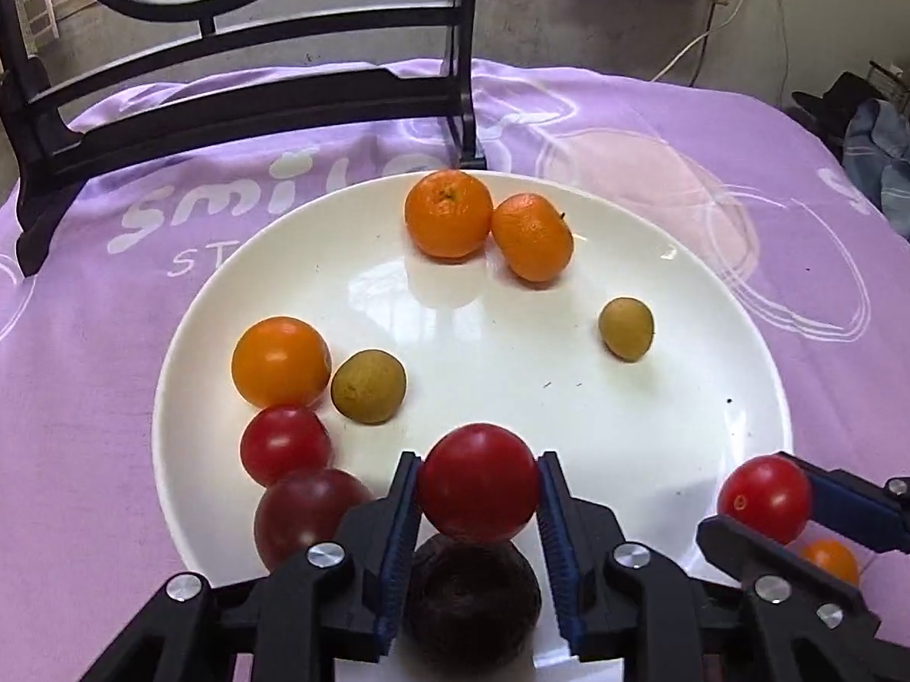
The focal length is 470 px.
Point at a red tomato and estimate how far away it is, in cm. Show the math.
Location: (478, 481)
Edge pixels: (418, 482), (538, 482)
Apparent size = 538 - 418 = 120 px
True size: about 2.8 cm
Distance = focal length * true size / apparent size = 470 * 2.8 / 120 = 11.0 cm
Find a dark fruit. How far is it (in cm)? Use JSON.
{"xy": [471, 601], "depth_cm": 12.1}
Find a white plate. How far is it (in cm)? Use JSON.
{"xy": [675, 429], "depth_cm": 18.9}
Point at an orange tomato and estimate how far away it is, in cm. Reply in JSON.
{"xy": [281, 362], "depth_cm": 15.9}
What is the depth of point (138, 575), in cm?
13.3
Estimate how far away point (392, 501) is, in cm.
9.6
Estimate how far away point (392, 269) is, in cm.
23.3
